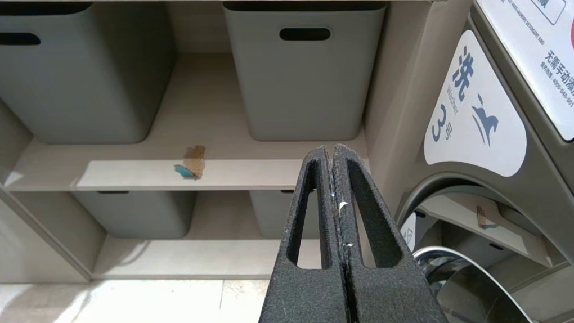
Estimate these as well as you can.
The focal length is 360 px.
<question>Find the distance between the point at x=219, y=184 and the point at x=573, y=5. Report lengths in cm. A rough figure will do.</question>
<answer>~62 cm.</answer>
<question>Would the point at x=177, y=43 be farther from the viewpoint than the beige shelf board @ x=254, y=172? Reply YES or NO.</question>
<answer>YES.</answer>
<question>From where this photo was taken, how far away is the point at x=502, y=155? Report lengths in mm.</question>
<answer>~239 mm.</answer>
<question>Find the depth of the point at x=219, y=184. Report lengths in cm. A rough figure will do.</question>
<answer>~72 cm.</answer>
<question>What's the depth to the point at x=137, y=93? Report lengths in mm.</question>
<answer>~736 mm.</answer>
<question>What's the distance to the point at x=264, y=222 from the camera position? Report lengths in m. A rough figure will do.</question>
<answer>~1.01 m.</answer>
